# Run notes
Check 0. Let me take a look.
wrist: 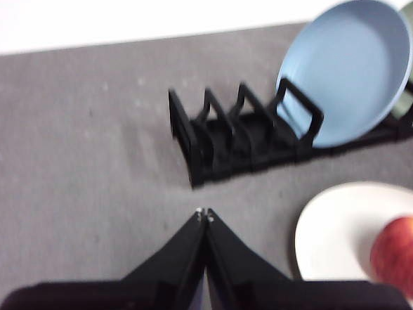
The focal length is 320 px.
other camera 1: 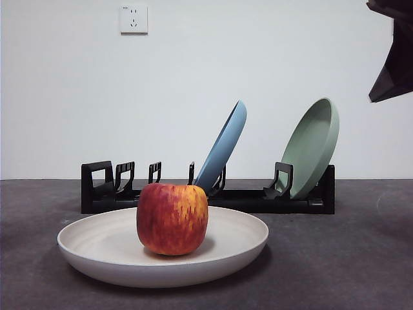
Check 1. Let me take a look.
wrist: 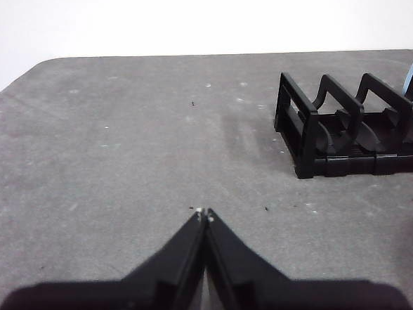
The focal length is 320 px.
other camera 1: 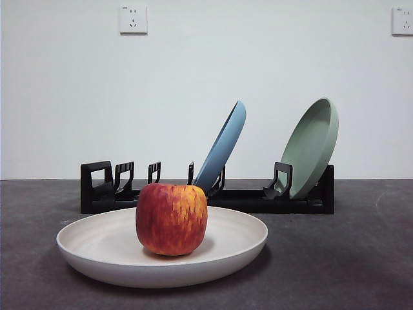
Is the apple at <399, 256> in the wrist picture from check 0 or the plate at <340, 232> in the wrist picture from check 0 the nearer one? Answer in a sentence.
The apple is nearer the lens.
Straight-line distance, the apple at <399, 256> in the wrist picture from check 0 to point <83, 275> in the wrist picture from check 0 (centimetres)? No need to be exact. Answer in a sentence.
It comes to 29 cm.
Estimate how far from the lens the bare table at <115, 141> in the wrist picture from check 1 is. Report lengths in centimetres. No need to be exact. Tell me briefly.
41 cm, roughly.
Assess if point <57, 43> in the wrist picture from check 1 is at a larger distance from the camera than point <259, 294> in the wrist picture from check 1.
Yep.
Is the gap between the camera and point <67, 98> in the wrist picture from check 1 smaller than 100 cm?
Yep.
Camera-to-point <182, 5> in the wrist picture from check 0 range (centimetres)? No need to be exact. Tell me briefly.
Maybe 72 cm.
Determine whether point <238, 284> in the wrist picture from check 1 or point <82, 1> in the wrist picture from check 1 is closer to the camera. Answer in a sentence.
Point <238, 284> in the wrist picture from check 1 is in front.
